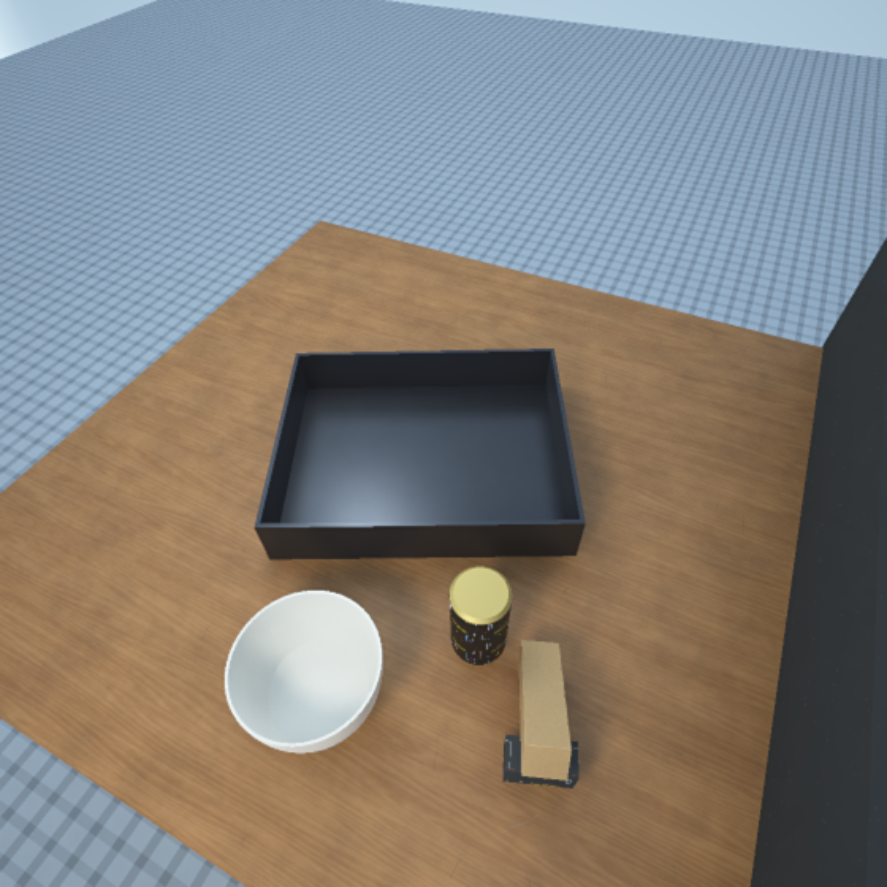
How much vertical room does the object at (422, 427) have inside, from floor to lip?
Approximately 7.3cm.
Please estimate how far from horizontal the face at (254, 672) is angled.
Approximately 72°.
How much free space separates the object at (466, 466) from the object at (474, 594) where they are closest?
Approximately 7.8cm.
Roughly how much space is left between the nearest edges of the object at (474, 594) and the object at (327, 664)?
Approximately 8.0cm.
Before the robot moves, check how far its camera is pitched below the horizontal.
Approximately 50°.
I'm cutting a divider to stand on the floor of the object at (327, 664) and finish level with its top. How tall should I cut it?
Approximately 8.3cm.
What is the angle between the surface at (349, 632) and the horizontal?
Approximately 70°.
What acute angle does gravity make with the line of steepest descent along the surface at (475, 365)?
Approximately 0°.
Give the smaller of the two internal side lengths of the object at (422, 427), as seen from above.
Approximately 31.2cm.
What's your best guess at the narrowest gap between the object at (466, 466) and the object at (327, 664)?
Approximately 9.1cm.
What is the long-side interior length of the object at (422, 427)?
Approximately 39.5cm.
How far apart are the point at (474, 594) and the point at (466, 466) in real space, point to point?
Approximately 28.7cm.
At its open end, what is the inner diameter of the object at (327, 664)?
Approximately 15.5cm.
